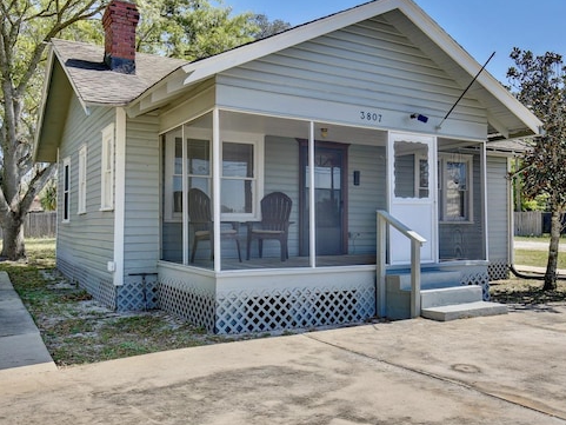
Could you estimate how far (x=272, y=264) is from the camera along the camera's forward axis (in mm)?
8180

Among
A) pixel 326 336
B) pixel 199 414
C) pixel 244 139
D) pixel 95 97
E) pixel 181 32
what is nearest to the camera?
pixel 199 414

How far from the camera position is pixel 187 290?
7.38 metres

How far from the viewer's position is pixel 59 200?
14064 mm

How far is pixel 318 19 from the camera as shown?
7.03 metres

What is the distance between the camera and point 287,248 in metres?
9.49

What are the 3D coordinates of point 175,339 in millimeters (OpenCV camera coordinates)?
(-1270, 1508, 6356)

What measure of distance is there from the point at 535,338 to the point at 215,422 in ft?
13.8

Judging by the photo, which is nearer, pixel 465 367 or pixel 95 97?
pixel 465 367

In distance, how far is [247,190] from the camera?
30.6ft

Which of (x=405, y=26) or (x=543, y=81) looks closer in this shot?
(x=405, y=26)

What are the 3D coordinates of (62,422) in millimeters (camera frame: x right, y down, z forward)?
(-1487, 1415, 3655)

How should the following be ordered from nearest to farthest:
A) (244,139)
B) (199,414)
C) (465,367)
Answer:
(199,414) < (465,367) < (244,139)

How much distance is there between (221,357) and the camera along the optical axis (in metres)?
5.32

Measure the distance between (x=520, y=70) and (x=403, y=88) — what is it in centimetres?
368

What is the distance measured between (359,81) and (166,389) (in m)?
5.22

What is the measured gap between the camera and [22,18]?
57.0 ft

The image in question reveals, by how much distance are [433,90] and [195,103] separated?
3950 millimetres

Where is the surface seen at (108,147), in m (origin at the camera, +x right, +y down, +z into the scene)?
(-2.91, -1.09, 8.89)

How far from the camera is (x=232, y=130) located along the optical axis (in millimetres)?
9067

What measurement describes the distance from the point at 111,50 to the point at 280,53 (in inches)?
158

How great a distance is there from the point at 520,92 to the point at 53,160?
12831 millimetres

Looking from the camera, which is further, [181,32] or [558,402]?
[181,32]
